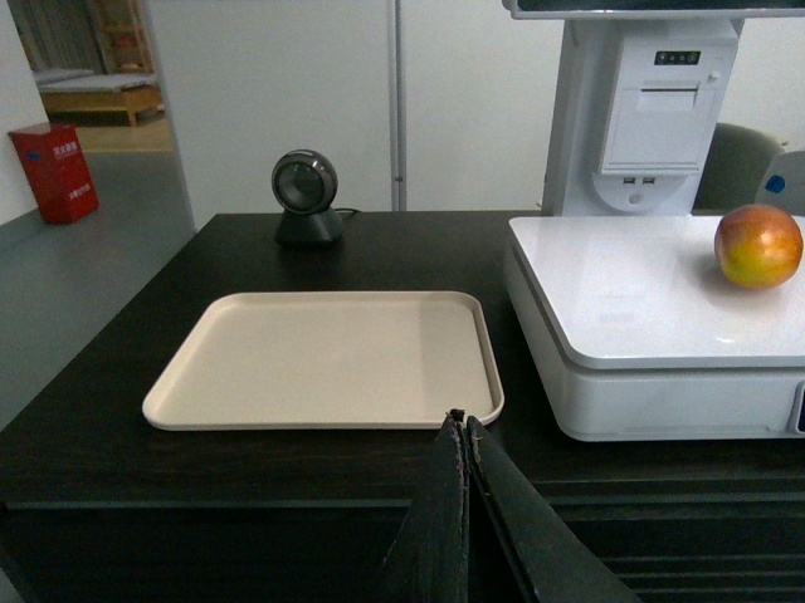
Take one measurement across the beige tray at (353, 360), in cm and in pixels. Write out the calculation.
Real span ≈ 30.3 cm
Endpoints: (172, 360), (493, 360)
Span in the image = 493 - 172 = 321 px
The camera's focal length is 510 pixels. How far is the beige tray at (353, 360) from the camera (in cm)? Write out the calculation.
Distance = focal length * real span / span in the image = 510 * 30.3 / 321 = 48.1 cm
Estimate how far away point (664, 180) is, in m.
0.624
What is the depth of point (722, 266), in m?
0.416
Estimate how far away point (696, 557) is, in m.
0.387
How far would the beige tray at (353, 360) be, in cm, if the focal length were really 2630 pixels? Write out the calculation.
Distance = focal length * real span / span in the image = 2630 * 30.3 / 321 = 248.3 cm
